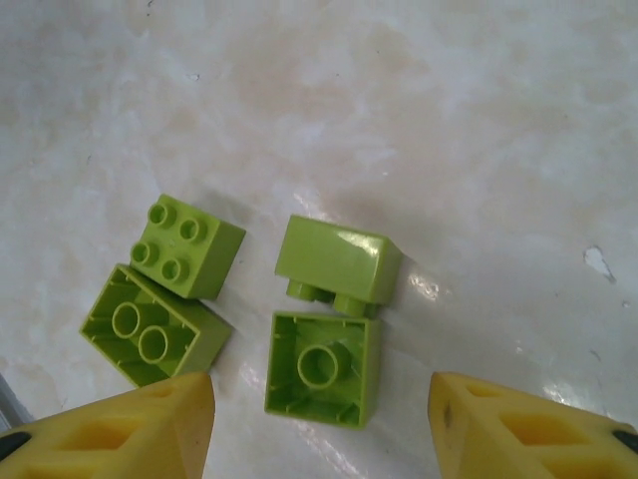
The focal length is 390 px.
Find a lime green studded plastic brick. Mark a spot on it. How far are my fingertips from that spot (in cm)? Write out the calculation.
Where the fingertips would meet: at (321, 392), depth ≈ 9.3 cm
Lime green studded plastic brick: at (324, 356), depth ≈ 12.8 cm
Ahead = object depth − fingertip depth = 12.8 − 9.3 = 3.5 cm
Right of the fingertips ≈ 0.1 cm
Down from the fingertips ≈ 0.2 cm
Straight-line distance = √(ahead² + right² + down²) = √(3.5² + 0.1² + 0.2²) = 3.5 cm
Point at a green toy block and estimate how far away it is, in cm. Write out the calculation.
Location: (156, 334)
Edges: (96, 303), (209, 366)
Span in pixels = √((209 − 96)² + (366 − 303)²) = 129 px
Physical span ≈ 5.1 cm
Distance from the camera = focal length × physical span / span in pixels = 390 × 5.1 / 129 = 15.4 cm
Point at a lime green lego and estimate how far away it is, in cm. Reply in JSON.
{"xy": [342, 266], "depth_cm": 11.3}
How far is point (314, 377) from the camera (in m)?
0.122
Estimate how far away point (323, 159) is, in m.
0.156
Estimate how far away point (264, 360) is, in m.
0.150
